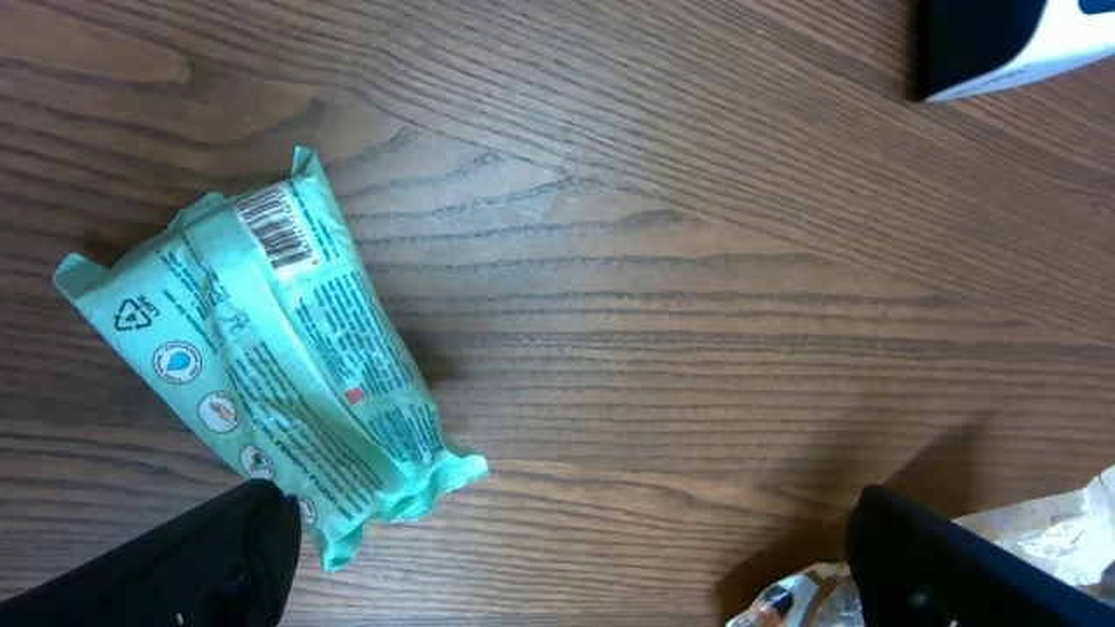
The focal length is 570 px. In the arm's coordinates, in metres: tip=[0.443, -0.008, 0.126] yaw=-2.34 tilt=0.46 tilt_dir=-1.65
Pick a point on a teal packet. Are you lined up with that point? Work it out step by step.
Teal packet: pixel (234, 307)
Where the gripper would land: (432, 347)
Error right in the image ≈ -0.062 m
Error up in the image ≈ 0.024 m
Image right, in the arm's axes = (cos(yaw), sin(yaw)) = (cos(-2.34), sin(-2.34)) = (-0.696, -0.718)
Image up, in the arm's axes = (-sin(yaw), cos(yaw)) = (0.718, -0.696)
Move = error right * image right + error up * image up = -0.062 * (-0.696, -0.718) + 0.024 * (0.718, -0.696) = (0.060, 0.028) m
Goal = tip + move = (0.443, -0.008) + (0.060, 0.028) = (0.503, 0.020) m
Length of the move = sqrt(0.060^2 + 0.028^2) = 0.066 m
Lined up (within 0.02 m)? 0.066 >= 0.02, so no
